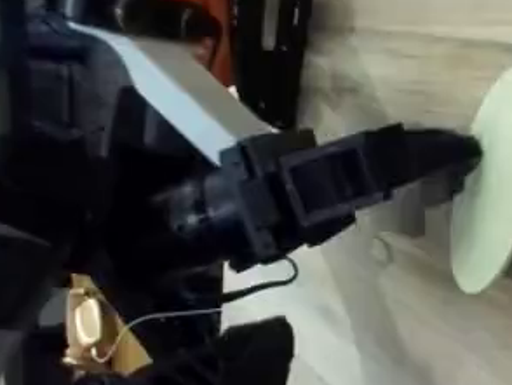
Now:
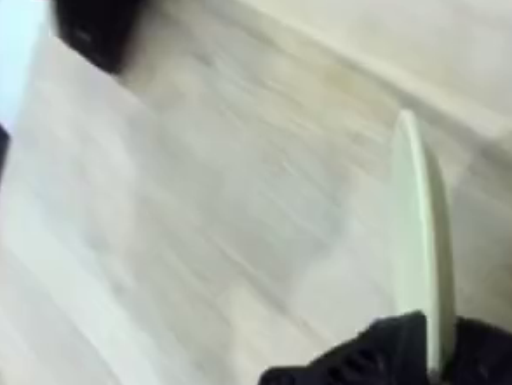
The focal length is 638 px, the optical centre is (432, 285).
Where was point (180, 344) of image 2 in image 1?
[377, 344]
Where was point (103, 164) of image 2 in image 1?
hidden
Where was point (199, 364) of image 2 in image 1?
[396, 358]
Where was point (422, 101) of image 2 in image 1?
out of view
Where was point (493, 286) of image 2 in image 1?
out of view
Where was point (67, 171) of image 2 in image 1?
hidden
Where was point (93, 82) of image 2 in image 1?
hidden
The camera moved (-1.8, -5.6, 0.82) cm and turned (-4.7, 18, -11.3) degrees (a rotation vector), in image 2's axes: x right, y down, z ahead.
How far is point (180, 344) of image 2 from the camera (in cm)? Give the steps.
Same point in image 1: (377, 344)
Lens distortion: small
Without the rotation = (377, 344) rotated by (4.7, -18, 11.3) degrees = (158, 260)
Disparity in y = 260 − 344 = -84 px
Pixels from centre = 260 − 285 = -25 px
Depth = (focal length × move down − pixels from centre × move ahead) / disparity = (638 × (-5.6) − (-25) × 0.82) / (-84) = (-3572.8 − (-20.5)) / (-84) = -3552.3 / (-84) = 42.3 cm
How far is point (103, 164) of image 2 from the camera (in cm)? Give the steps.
Same point in image 1: hidden, so can't triangulate
Depth by eye ≈ 46.8 cm
